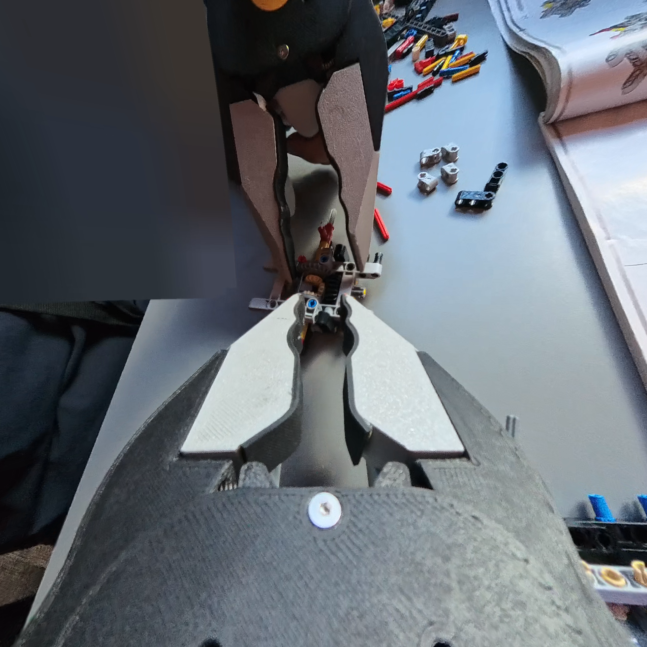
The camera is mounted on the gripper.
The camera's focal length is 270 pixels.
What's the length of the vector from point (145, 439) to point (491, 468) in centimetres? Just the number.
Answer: 8.1
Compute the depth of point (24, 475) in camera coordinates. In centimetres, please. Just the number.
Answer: 19.5
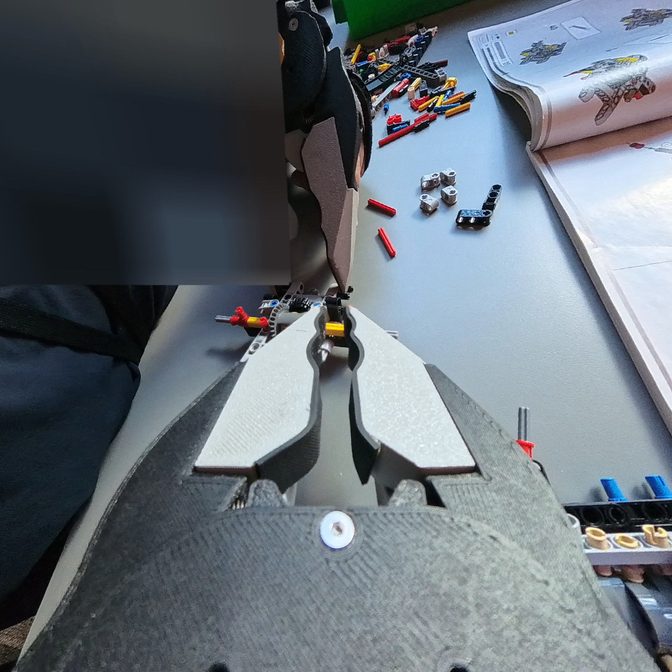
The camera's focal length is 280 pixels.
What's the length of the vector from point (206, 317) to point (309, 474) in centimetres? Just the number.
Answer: 16.1
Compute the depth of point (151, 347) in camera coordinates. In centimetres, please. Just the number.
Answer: 24.6
